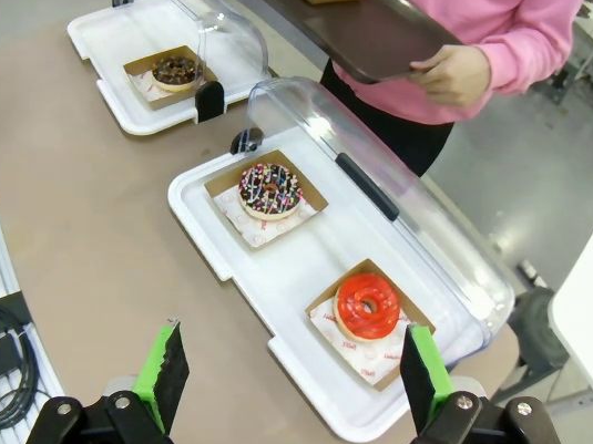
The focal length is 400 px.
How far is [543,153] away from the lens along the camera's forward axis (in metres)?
2.486

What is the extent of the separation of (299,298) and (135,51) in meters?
0.624

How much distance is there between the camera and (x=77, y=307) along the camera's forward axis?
1.556 ft

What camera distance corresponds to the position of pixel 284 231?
0.570m

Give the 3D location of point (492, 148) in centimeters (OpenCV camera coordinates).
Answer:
(126.4, -47.0, 235.2)

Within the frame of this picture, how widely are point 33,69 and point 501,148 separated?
100.26 inches

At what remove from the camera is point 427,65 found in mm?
488

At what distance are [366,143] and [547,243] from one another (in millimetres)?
2085

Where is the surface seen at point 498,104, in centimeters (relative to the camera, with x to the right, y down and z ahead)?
(151.3, -87.8, 266.5)

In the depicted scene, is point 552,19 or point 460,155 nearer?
point 552,19

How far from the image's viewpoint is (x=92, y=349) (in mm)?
451

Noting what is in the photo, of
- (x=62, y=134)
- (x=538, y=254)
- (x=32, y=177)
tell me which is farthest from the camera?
(x=538, y=254)

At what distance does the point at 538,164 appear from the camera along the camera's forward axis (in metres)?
2.388

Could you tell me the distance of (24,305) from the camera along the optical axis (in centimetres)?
57.8

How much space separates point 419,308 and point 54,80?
31.62 inches

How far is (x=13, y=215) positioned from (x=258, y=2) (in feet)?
8.833

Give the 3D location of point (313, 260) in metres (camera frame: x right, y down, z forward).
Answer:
(0.024, 0.056, 0.576)

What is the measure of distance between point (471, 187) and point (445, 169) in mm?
184

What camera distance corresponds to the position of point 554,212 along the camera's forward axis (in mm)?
2180

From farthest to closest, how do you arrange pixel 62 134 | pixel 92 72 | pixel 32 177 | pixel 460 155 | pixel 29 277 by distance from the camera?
pixel 460 155 → pixel 92 72 → pixel 62 134 → pixel 32 177 → pixel 29 277

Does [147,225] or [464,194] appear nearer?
[147,225]

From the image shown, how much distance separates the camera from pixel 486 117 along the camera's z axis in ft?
8.258

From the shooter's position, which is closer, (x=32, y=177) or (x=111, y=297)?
(x=111, y=297)
